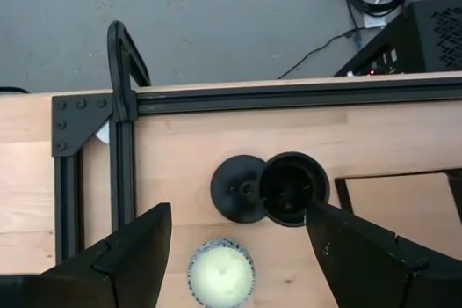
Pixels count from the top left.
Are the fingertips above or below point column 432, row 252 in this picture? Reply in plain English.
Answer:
In the picture, the fingertips are above point column 432, row 252.
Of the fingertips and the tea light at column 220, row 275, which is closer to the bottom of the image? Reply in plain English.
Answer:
The tea light at column 220, row 275 is nearer the bottom of the image than the fingertips.
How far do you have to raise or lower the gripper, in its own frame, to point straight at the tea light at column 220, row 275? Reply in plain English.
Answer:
For the arm to point straight at the tea light at column 220, row 275, its up/down shift in the gripper's own frame is 12.6 centimetres down.
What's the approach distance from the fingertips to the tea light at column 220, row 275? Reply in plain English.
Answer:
Projected onto the approach axis, the distance from the fingertips to the tea light at column 220, row 275 comes to 10.6 centimetres.
